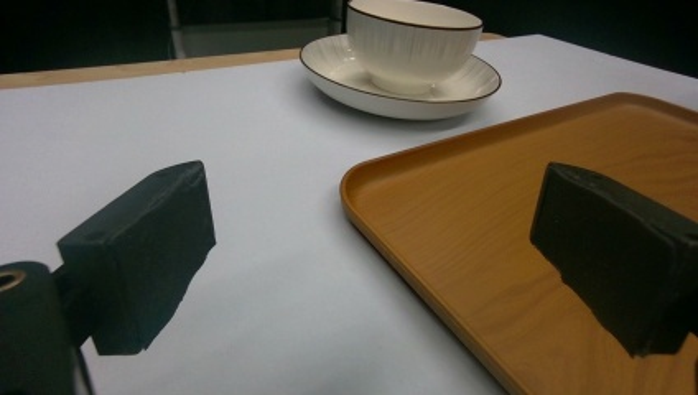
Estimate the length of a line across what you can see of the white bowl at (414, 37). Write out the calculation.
Real span ≈ 9.9 cm
Edge pixels: (353, 46), (474, 46)
Apparent span = 474 - 353 = 121 px
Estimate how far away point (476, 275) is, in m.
0.166
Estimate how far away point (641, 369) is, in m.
0.136
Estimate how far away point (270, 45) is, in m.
1.691
